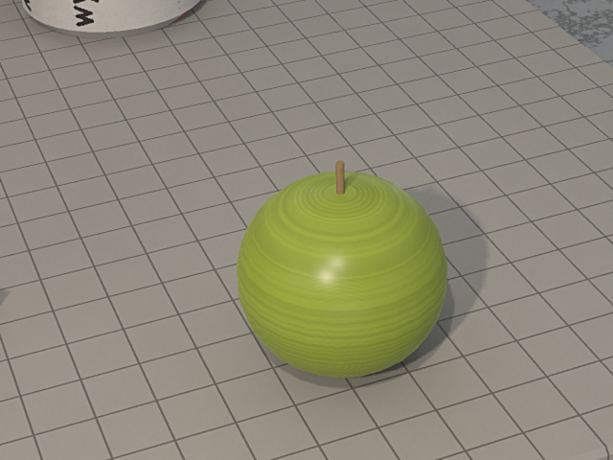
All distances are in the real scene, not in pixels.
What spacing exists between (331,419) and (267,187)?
0.430ft

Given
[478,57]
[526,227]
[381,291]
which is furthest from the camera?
[478,57]

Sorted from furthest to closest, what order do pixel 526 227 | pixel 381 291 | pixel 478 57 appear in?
pixel 478 57, pixel 526 227, pixel 381 291

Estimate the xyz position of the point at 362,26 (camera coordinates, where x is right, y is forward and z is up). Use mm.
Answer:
(26, 618, 94)

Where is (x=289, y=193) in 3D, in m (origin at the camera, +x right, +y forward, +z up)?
(-0.005, 0.400, 0.011)

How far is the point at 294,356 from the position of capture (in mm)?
395

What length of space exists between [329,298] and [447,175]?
0.14m

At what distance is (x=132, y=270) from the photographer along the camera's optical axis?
1.529ft

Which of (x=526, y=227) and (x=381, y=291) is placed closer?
(x=381, y=291)

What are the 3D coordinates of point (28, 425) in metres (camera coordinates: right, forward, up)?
(-0.084, 0.403, -0.059)

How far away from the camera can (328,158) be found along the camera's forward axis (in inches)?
20.61

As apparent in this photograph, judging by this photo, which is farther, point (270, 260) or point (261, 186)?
point (261, 186)

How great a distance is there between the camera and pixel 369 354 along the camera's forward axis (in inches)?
15.32

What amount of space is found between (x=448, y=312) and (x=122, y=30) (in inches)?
9.54

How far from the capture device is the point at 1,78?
0.59 meters

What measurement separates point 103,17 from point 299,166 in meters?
0.14

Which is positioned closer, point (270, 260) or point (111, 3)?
point (270, 260)

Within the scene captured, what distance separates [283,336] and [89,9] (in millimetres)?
264

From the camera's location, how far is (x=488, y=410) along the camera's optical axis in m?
0.40

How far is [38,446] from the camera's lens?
0.40m

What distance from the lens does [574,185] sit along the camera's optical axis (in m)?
0.50

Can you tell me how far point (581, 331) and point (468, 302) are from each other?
38mm

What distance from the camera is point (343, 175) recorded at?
0.39 m
